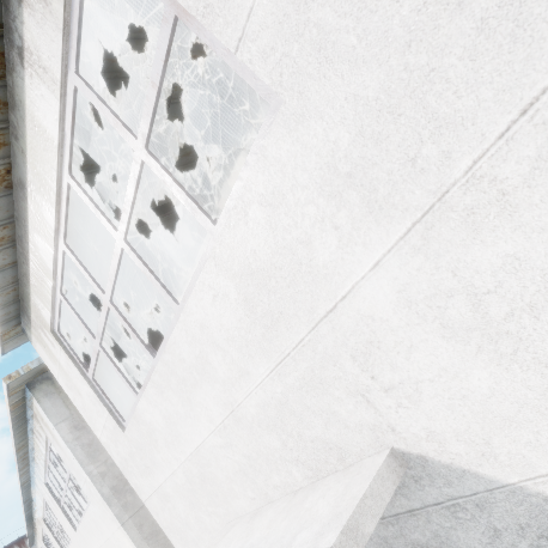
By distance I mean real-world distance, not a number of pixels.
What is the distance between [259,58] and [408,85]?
2.79 ft

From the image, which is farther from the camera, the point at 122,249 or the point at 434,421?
the point at 122,249

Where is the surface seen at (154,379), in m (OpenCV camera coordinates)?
(-1.38, 1.24, 4.42)

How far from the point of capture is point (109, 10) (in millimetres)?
3697

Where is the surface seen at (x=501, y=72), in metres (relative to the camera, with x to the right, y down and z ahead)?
(0.86, -0.76, 1.46)

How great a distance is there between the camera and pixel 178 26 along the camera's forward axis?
2.50m

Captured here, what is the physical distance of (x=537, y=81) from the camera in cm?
140

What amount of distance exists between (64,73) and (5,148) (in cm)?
182

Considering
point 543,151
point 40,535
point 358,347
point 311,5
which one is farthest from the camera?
point 40,535

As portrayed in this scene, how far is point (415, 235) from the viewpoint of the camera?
1.88 m

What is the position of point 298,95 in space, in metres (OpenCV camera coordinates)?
(0.13, -0.93, 2.01)

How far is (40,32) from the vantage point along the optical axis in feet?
10.9

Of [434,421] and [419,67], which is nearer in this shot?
[419,67]

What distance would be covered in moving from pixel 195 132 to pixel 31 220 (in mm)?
3434

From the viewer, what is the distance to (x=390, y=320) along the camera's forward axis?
7.02 feet

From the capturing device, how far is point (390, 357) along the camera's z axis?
2.23m

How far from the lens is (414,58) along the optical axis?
1623 mm

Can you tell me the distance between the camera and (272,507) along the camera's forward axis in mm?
3535

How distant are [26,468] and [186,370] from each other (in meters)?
14.9

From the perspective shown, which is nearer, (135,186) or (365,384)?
(365,384)

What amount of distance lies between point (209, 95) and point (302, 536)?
21.9 ft

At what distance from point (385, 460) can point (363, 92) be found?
2.12m

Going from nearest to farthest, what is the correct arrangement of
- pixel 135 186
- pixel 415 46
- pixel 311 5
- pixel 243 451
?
1. pixel 415 46
2. pixel 311 5
3. pixel 135 186
4. pixel 243 451
